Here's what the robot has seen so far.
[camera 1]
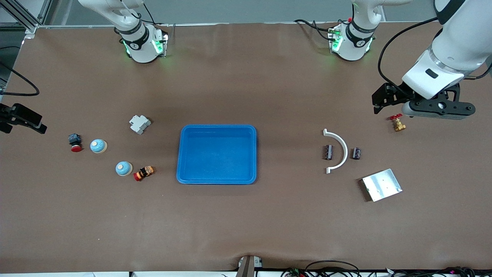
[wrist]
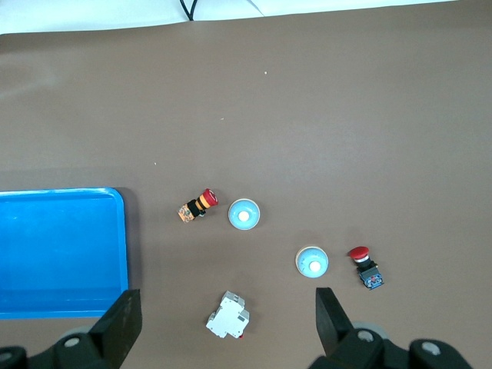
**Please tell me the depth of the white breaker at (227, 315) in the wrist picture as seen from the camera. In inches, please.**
Depth: 23 in.

